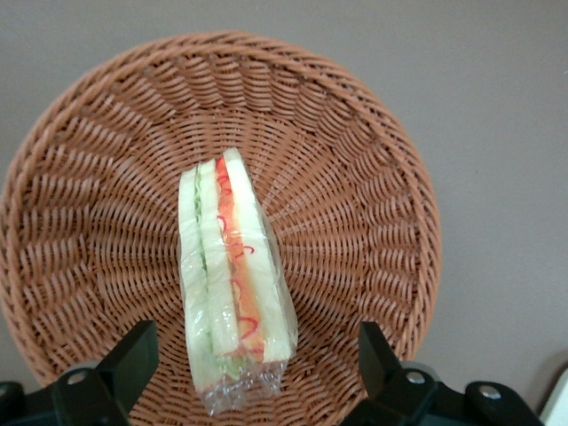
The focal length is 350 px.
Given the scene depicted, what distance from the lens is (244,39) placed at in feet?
0.710

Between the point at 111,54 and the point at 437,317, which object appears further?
the point at 437,317

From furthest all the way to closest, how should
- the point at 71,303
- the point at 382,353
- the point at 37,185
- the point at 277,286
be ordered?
the point at 71,303
the point at 37,185
the point at 277,286
the point at 382,353

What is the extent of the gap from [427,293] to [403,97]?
15.8 centimetres

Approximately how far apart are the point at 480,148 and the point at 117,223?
30.1 cm

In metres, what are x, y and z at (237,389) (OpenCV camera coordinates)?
(-0.023, 0.081, 0.162)

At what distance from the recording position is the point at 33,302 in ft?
0.751

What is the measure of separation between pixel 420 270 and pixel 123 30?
0.283 m

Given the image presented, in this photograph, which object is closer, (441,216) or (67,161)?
(67,161)

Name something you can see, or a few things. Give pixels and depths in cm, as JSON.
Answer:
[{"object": "basket", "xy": [356, 195], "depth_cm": 27.3}, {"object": "sandwich", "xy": [233, 280], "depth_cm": 17.5}]

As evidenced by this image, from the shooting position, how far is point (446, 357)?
0.301m

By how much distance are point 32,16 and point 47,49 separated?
25 mm

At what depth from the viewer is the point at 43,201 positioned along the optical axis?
22.9cm

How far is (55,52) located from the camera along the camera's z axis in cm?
26.2

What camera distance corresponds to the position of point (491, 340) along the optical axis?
0.994ft

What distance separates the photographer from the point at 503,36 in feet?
0.932

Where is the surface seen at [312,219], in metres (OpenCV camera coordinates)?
(0.020, 0.001, 0.266)

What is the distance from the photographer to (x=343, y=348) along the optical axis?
0.883 ft
